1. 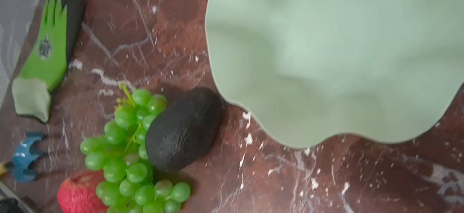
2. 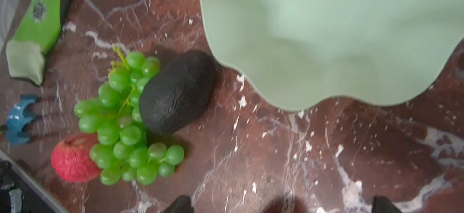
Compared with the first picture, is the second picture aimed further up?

no

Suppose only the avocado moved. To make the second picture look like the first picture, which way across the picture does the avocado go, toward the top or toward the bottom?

toward the bottom

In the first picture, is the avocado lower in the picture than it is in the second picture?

yes

